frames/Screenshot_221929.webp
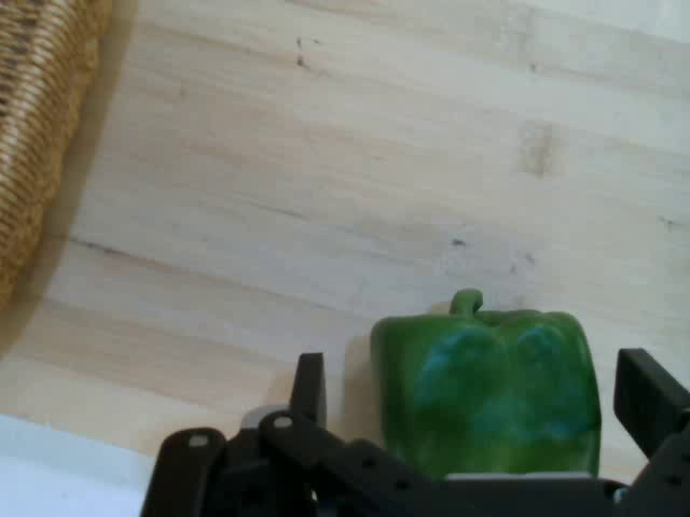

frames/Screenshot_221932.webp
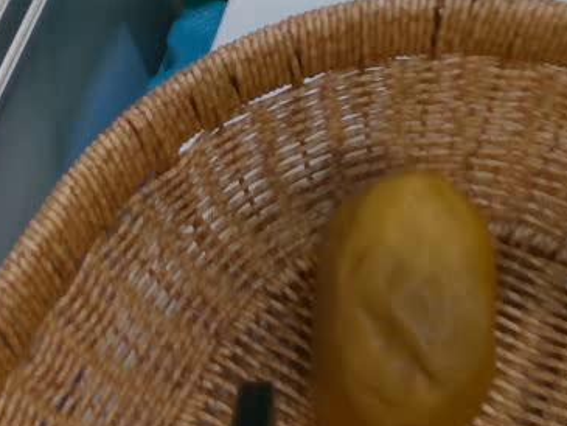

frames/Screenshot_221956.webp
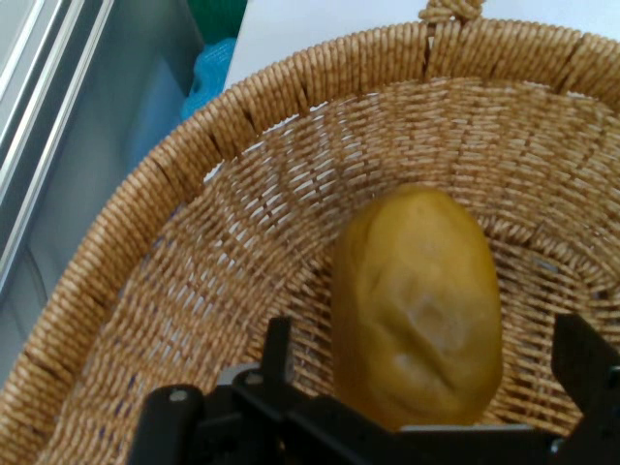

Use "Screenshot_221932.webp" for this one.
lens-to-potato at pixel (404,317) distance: 0.262 metres
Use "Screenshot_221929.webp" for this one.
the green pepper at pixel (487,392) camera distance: 0.184 metres
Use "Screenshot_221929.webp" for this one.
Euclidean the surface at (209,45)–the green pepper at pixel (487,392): 0.177 metres
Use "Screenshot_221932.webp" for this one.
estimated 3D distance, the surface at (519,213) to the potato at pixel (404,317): 0.088 metres
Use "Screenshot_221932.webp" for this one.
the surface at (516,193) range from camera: 0.331 metres
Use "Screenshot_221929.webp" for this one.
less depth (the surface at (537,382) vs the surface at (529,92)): The surface at (537,382)
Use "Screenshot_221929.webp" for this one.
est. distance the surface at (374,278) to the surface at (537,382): 0.081 metres
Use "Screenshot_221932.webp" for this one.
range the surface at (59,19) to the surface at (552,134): 0.393 metres
